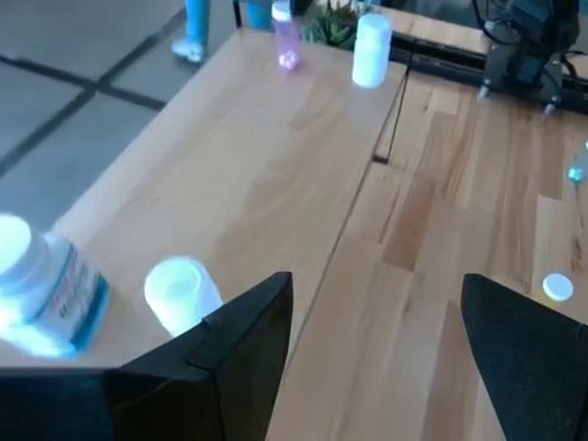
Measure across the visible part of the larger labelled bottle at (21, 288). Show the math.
Real size ~ 5.5 cm
Edge pixels: (0, 337), (47, 233)
Size in the image = sqrt((47 - 0)**2 + (337 - 233)**2) = 114 px
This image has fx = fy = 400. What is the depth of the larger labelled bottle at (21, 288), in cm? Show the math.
Depth = focal length * real size / size in the image = 400 * 5.5 / 114 = 19.3 cm
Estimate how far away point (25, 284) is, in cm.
18.4
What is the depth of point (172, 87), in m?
1.904
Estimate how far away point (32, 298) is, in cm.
18.8
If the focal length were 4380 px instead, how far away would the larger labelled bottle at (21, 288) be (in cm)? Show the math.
Depth = focal length * real size / size in the image = 4380 * 5.5 / 114 = 211.3 cm
